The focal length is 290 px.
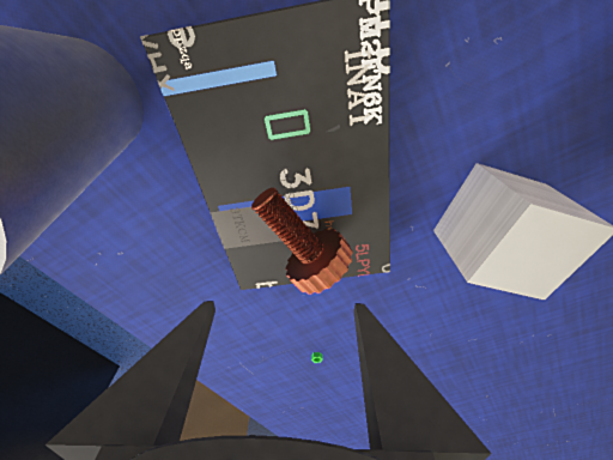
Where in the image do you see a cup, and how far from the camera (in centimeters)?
(56, 127), 9.5 centimeters

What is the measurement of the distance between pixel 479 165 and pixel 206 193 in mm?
161

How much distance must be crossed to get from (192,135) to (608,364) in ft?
1.441

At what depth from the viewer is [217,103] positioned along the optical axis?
13.8 centimetres

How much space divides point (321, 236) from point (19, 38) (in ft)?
0.476

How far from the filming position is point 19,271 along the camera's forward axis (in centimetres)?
106.8

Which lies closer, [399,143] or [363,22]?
[363,22]

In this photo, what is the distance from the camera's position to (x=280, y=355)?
28.8cm

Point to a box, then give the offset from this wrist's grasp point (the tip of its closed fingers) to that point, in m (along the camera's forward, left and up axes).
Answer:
(286, 126), offset (0.017, 0.000, 0.084)

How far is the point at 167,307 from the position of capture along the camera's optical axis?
0.817ft

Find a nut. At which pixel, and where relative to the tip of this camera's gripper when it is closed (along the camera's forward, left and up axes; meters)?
[316, 357], offset (0.154, -0.019, -0.089)

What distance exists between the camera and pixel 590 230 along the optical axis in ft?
0.477

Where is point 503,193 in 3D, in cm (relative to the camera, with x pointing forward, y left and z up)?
(15.4, -10.3, 1.9)

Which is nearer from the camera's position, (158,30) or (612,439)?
(158,30)

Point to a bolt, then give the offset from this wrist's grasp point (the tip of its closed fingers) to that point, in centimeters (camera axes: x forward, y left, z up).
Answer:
(313, 253), offset (2.9, -1.3, 2.1)

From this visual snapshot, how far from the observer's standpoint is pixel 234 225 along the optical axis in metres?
0.177

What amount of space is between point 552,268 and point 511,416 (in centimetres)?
31.4

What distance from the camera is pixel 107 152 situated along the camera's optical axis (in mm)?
128

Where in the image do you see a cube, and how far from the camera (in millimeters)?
(517, 232), 146 millimeters

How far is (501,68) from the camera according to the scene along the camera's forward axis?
0.152 metres

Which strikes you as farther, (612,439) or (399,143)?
(612,439)

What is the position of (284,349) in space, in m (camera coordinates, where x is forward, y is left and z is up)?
(0.283, 0.021, -0.115)
